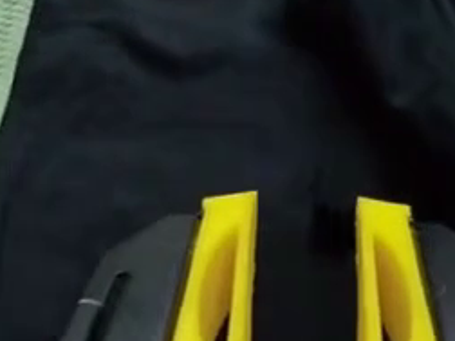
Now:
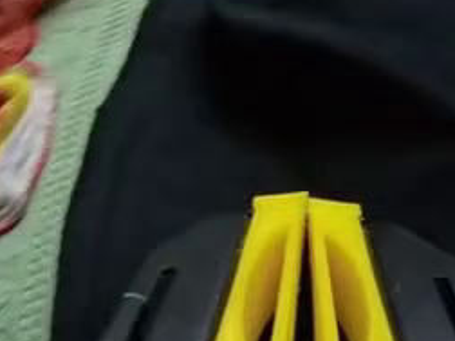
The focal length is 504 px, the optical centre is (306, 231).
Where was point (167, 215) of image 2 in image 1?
[48, 266]
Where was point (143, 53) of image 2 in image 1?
[17, 104]
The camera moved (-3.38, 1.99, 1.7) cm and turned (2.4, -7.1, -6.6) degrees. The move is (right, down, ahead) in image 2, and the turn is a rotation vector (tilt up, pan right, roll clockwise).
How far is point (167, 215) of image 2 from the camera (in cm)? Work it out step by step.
Match in image 1: (48, 266)
Lens distortion: too large to triangulate
Depth by eye ≈ 21.1 cm
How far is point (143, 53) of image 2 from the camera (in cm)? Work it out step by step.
Match in image 1: (17, 104)
Lens distortion: too large to triangulate
Depth by eye ≈ 26.0 cm
